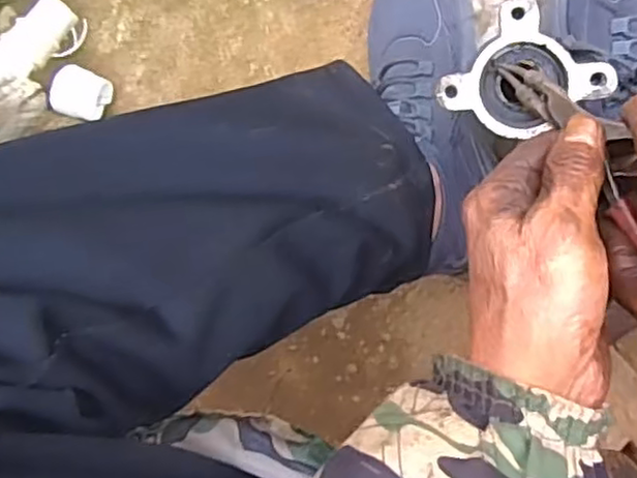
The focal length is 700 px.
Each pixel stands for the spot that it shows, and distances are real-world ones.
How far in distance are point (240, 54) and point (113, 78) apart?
0.13m

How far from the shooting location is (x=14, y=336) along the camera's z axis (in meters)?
0.25

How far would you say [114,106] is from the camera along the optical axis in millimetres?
665

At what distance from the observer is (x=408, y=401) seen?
0.27 m

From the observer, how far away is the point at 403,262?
44.9cm

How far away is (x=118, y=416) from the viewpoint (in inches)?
11.50

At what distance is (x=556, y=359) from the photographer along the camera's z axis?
265 mm

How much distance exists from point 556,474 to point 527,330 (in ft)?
0.17

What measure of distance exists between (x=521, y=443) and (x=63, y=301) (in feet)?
0.58

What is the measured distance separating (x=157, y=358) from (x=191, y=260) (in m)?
0.05

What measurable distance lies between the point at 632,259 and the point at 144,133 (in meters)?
0.24

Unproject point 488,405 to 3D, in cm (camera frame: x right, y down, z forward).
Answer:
(6.4, 6.0, 26.3)

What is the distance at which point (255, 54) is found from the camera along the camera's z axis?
627 millimetres

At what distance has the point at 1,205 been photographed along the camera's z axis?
0.962ft

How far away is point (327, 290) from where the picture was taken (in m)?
0.40

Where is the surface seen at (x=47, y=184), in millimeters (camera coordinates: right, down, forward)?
(-118, -25, 312)

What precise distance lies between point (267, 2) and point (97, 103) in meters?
0.18

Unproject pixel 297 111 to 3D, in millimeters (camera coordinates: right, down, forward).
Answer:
(-12, -80, 426)
